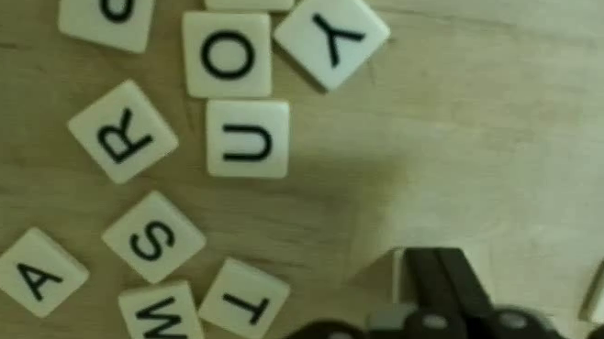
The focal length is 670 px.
<question>Do you know how wide the tile at [334, 31] is? Give it in millimetres. Roughly is fine.</question>
<answer>19 mm</answer>
<question>What is the depth value of the tile at [334, 31]? Give it in millimetres. Roughly is fine.</question>
<answer>144 mm</answer>
